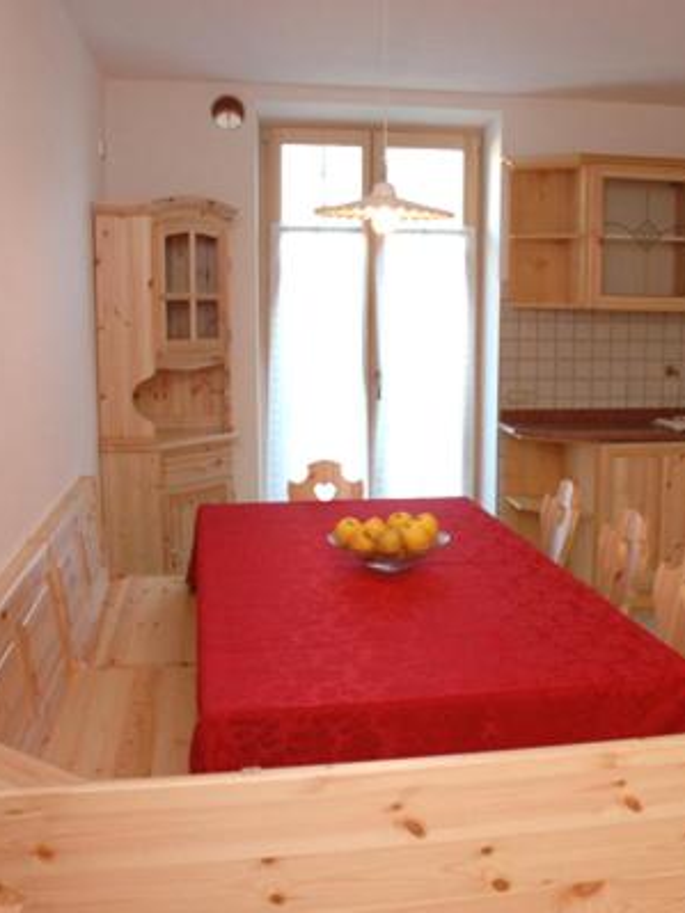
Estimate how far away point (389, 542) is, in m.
2.768
